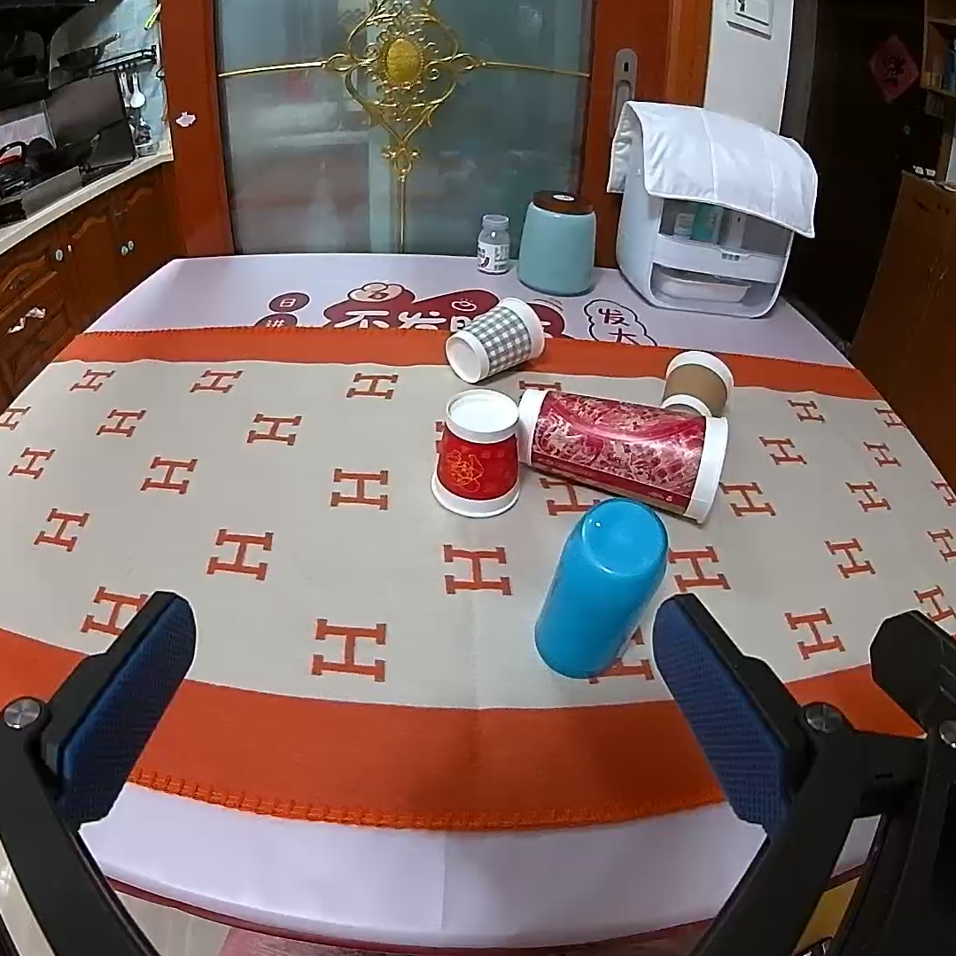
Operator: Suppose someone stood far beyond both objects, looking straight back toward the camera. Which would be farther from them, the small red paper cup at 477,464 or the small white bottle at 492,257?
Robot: the small red paper cup
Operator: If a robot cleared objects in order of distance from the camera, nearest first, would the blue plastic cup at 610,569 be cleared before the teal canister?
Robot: yes
